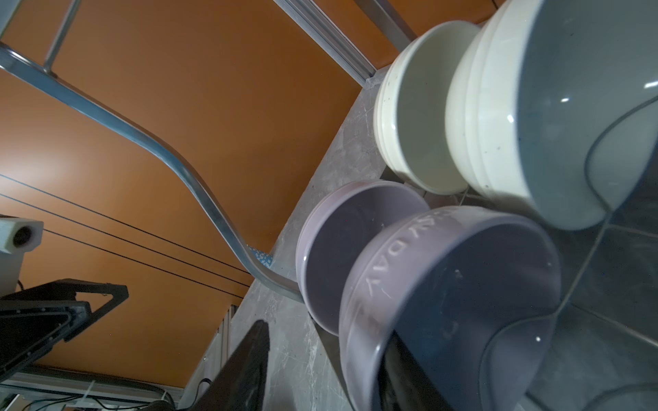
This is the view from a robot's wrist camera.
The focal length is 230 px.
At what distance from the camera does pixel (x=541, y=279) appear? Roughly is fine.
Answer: approx. 5in
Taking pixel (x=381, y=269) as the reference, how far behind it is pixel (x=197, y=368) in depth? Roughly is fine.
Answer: approx. 23in
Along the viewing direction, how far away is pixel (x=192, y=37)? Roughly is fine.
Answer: approx. 20in
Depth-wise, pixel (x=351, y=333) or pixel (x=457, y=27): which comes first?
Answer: pixel (x=351, y=333)
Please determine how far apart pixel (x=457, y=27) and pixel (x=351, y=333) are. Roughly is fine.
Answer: approx. 8in
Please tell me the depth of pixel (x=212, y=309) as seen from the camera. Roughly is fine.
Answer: approx. 26in
